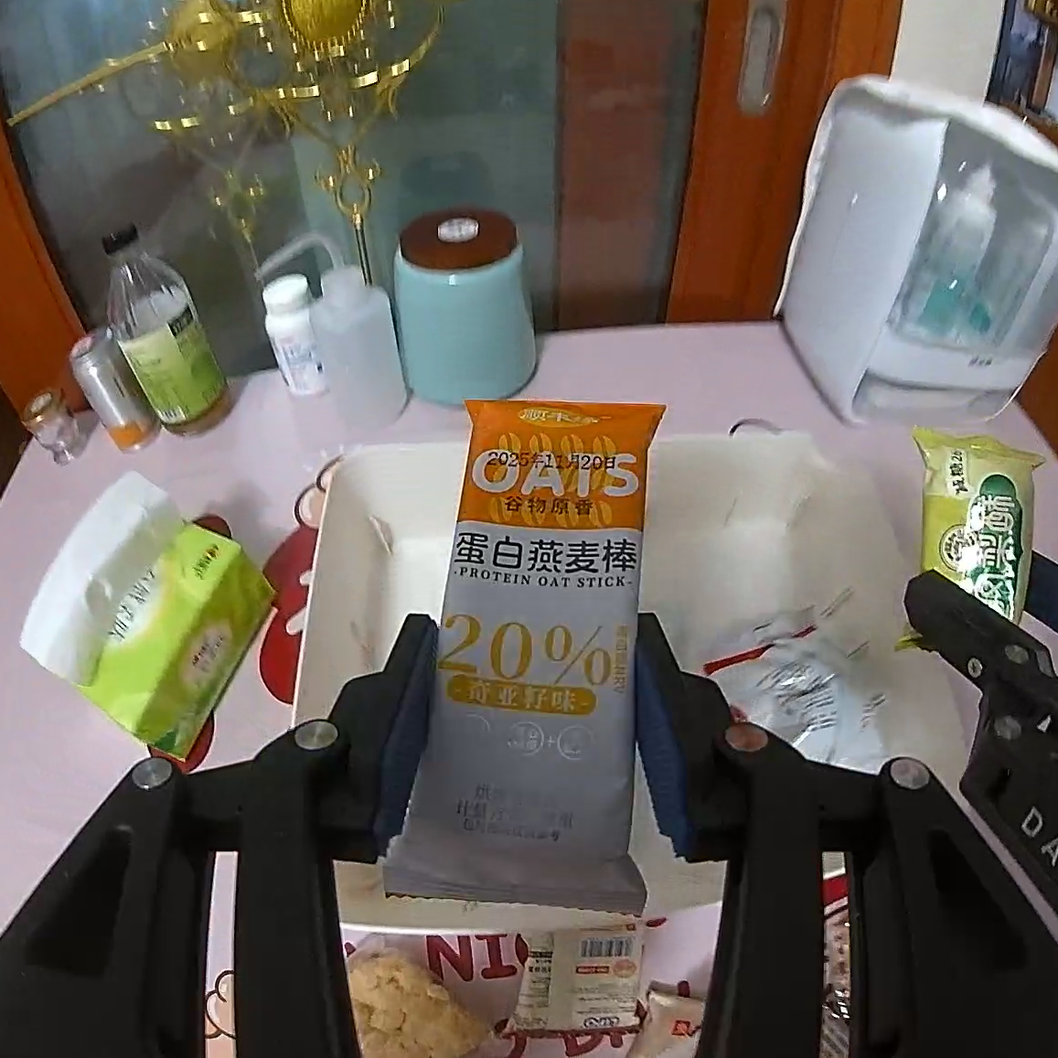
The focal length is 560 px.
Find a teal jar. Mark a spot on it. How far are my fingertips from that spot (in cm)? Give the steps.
Where the fingertips would meet: at (520, 635), depth ≈ 13.1 cm
Teal jar: at (462, 317), depth ≈ 39.2 cm
Ahead = object depth - fingertip depth = 39.2 - 13.1 = 26.1 cm
Right of the fingertips ≈ -4.3 cm
Down from the fingertips ≈ -15.8 cm
Straight-line distance = sqrt(ahead^2 + right^2 + down^2) = sqrt(26.1^2 + (-4.3)^2 + (-15.8)^2) = 30.8 cm
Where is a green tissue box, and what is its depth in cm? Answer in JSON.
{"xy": [160, 628], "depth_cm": 25.9}
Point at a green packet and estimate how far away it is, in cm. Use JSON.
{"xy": [978, 532], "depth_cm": 12.6}
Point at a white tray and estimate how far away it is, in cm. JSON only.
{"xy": [361, 509], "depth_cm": 33.1}
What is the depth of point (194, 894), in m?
0.05
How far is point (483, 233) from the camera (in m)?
0.38
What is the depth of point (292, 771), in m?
0.07
